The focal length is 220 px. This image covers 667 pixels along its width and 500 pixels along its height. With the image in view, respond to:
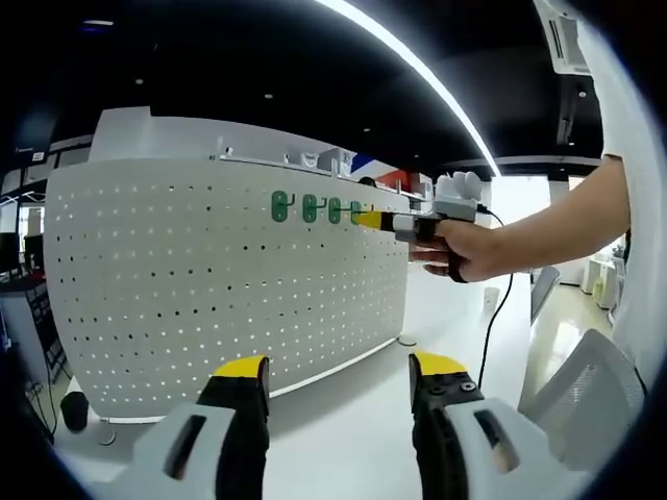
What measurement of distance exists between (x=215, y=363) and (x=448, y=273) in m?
0.369

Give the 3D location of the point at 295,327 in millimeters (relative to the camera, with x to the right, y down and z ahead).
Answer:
(-68, 120, 342)

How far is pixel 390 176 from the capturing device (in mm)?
4445

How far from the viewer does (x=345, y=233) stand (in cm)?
39.2

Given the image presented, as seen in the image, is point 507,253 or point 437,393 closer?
point 437,393

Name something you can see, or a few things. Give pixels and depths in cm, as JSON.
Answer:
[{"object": "white tabletop", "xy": [344, 417], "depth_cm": 27.4}]

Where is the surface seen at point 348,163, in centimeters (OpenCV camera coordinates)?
(17.7, -138.4, 315.5)

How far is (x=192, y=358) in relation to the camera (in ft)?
0.751

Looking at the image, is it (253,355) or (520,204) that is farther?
(520,204)

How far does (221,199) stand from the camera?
0.812 feet

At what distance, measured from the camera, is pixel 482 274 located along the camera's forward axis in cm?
24.4

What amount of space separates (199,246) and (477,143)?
395.0 centimetres

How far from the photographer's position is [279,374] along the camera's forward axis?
0.324 m

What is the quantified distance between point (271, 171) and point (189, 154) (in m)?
2.621

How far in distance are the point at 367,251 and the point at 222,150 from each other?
2188mm

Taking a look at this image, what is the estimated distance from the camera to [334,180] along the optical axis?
14.30 inches

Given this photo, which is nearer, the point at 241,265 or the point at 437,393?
the point at 437,393

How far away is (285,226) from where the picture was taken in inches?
12.32
